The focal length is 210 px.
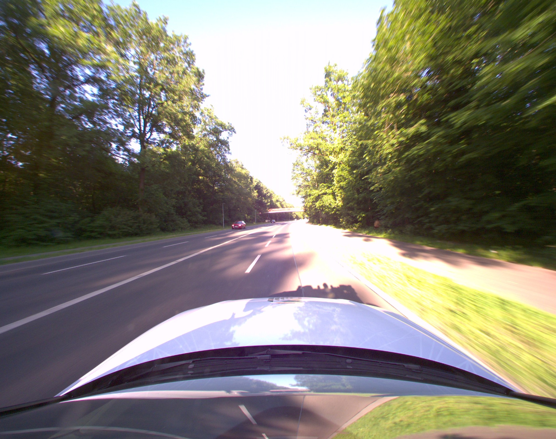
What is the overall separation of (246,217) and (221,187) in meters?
33.1

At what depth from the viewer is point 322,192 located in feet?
110

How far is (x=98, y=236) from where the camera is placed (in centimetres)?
1759

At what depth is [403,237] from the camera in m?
13.5

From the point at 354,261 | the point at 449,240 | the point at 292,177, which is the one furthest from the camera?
the point at 292,177

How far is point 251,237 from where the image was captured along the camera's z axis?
57.8ft

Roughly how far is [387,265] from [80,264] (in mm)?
10382

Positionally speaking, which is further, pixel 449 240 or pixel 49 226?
pixel 49 226

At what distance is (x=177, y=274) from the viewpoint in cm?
594

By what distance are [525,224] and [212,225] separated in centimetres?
4259

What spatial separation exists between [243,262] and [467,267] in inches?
271

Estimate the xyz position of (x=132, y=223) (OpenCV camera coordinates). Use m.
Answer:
(-15.40, 0.49, 21.43)

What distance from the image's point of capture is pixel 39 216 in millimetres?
13487

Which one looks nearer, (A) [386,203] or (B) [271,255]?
(B) [271,255]

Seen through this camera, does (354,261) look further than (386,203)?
No

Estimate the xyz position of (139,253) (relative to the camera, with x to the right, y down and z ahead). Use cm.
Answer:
(-658, 163, 962)

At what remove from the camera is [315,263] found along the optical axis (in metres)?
7.28

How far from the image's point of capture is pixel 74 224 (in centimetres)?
1763

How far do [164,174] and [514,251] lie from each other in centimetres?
2793

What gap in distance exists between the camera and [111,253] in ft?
32.3

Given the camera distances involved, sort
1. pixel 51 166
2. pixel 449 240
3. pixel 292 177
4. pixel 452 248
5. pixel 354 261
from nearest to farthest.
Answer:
1. pixel 354 261
2. pixel 452 248
3. pixel 449 240
4. pixel 51 166
5. pixel 292 177

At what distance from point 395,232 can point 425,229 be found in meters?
2.41

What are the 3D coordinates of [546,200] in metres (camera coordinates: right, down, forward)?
(7.69, -0.51, 6.05)
